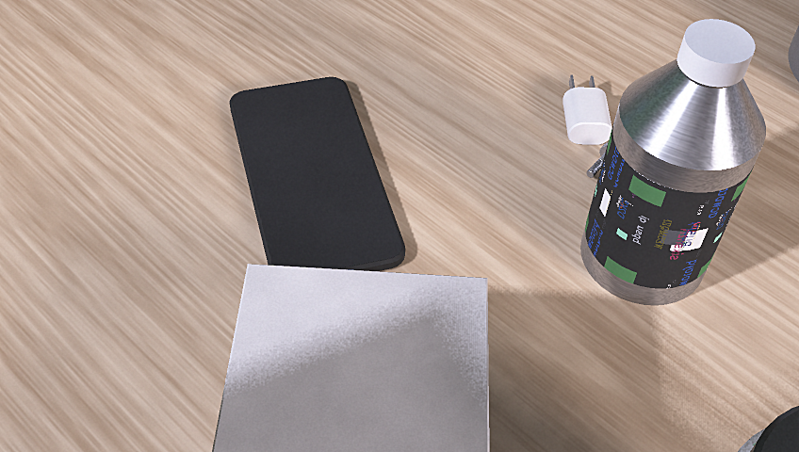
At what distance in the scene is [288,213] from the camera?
0.53 metres

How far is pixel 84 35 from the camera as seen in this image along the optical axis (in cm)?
63.6

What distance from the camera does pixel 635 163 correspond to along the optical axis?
0.45 metres

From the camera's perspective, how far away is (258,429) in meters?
0.36

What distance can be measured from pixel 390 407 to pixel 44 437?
183mm

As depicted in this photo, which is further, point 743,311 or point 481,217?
point 481,217

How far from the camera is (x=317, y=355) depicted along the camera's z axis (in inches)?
15.05

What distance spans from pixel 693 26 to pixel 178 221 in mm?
287

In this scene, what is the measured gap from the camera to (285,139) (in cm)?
56.8

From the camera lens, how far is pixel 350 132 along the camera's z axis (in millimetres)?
574

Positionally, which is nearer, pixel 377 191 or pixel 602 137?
pixel 377 191

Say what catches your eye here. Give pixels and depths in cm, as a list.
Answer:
- bottle (675, 169): 43.4 cm

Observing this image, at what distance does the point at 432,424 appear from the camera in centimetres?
36.5

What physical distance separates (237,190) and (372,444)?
23.4 cm

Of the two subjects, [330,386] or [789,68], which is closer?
[330,386]

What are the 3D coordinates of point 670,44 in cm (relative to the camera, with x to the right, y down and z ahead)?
(18.1, -12.1, 64.9)

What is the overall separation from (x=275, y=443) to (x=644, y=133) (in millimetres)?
214

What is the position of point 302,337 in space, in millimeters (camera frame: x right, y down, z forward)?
(-39, 45, 388)
